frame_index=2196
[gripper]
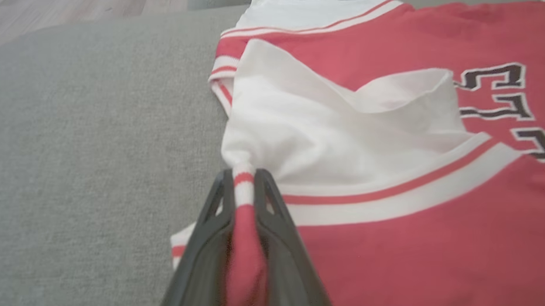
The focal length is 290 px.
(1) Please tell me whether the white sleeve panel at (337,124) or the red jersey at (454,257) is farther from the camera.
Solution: For the white sleeve panel at (337,124) versus the red jersey at (454,257), the deeper object is the white sleeve panel.
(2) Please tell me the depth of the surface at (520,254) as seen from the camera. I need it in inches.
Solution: From the lens, the surface at (520,254) is about 4.6 inches away.
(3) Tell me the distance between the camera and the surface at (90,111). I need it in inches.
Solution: The surface at (90,111) is at a depth of 7.3 inches.
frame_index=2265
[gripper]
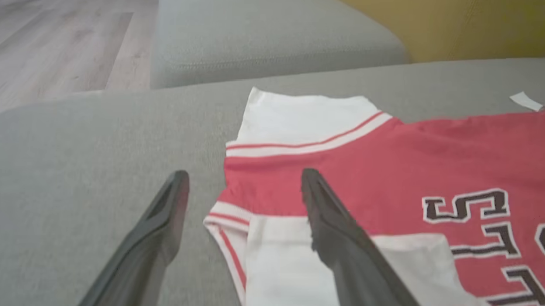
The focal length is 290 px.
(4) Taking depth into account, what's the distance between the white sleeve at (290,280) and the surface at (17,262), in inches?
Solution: A string stretched from the white sleeve at (290,280) to the surface at (17,262) would measure 7.1 inches.
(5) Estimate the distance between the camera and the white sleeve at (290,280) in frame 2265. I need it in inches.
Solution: The depth of the white sleeve at (290,280) in frame 2265 is 6.5 inches.
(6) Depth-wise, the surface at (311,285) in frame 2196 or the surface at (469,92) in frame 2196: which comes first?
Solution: Of the surface at (311,285) in frame 2196 and the surface at (469,92) in frame 2196, nearest the camera position is the surface at (311,285) in frame 2196.
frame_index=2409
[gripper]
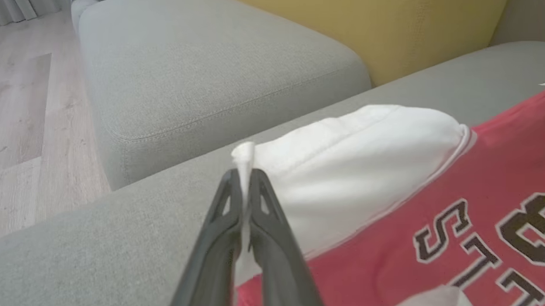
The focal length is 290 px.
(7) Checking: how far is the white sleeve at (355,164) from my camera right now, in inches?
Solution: The distance from the camera to the white sleeve at (355,164) is 5.0 inches.
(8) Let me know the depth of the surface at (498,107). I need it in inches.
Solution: Along the camera's viewing axis, the surface at (498,107) is 14.5 inches out.
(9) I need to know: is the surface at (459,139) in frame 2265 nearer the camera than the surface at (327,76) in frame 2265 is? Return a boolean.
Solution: true
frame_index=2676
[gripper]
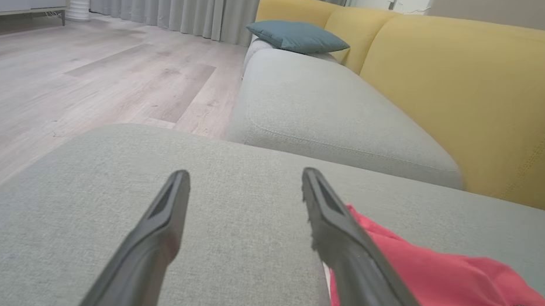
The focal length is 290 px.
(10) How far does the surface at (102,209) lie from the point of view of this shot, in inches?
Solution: The distance between the lens and the surface at (102,209) is 10.3 inches.
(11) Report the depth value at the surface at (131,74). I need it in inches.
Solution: The distance between the lens and the surface at (131,74) is 67.1 inches.
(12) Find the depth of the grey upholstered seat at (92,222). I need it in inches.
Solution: The grey upholstered seat at (92,222) lies at roughly 9.7 inches from the camera.
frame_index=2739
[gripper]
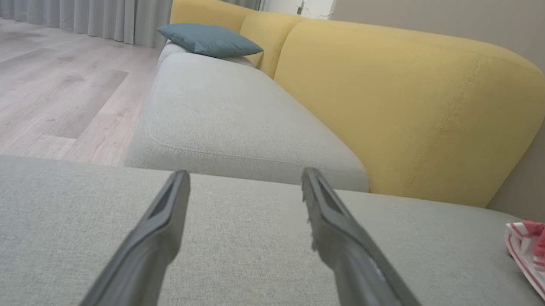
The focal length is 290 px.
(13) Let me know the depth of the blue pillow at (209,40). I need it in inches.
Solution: The depth of the blue pillow at (209,40) is 60.5 inches.
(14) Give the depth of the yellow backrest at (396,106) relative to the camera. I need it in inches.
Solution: Measured from the camera, the yellow backrest at (396,106) is 29.0 inches away.
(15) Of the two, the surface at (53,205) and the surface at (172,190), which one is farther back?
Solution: From the camera's viewpoint, the farther of the surface at (53,205) and the surface at (172,190) is the surface at (53,205).
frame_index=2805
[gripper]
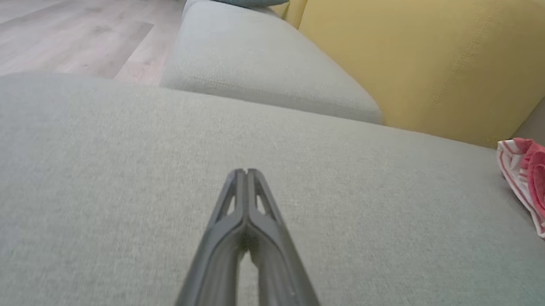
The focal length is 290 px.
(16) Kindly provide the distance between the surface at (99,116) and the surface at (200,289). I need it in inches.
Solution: Between the surface at (99,116) and the surface at (200,289), the distance is 12.6 inches.
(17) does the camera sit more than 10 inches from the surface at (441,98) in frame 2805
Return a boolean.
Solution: true
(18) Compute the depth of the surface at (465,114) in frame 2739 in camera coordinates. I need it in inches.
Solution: The surface at (465,114) in frame 2739 is at a depth of 24.6 inches.
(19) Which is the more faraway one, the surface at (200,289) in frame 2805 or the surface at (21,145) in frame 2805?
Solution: Given the surface at (200,289) in frame 2805 and the surface at (21,145) in frame 2805, the farther one from the lens is the surface at (21,145) in frame 2805.
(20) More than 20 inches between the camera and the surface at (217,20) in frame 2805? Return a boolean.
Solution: true
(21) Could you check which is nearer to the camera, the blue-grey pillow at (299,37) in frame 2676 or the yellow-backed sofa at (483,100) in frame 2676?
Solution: Of the blue-grey pillow at (299,37) in frame 2676 and the yellow-backed sofa at (483,100) in frame 2676, the camera is closer to the yellow-backed sofa.
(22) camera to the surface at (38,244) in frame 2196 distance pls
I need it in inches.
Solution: The camera's distance to the surface at (38,244) in frame 2196 comes out to 5.0 inches.
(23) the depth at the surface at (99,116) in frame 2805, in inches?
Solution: Seen from the camera, the surface at (99,116) in frame 2805 lies at a depth of 12.2 inches.
